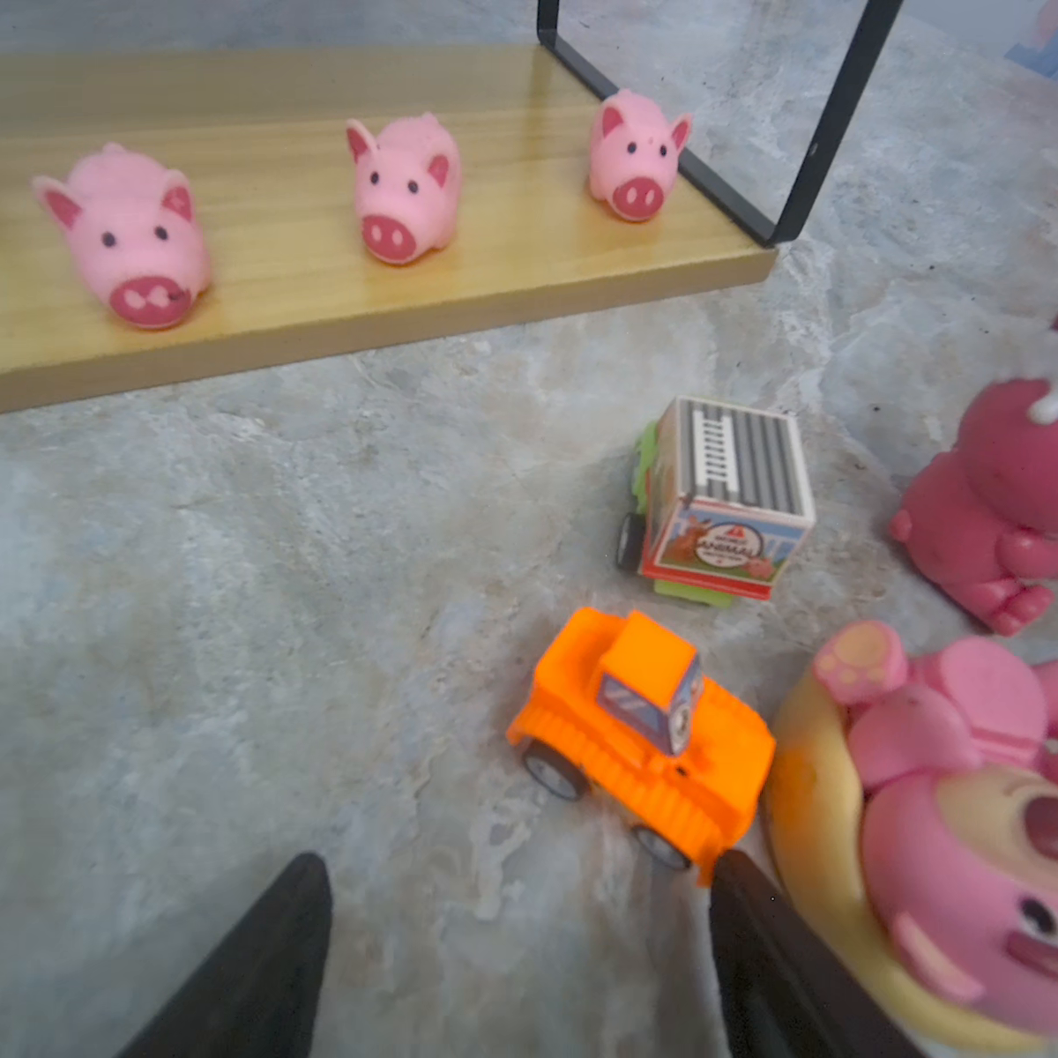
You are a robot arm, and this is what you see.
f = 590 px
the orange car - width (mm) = 26
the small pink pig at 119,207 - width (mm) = 31
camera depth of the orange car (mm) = 97
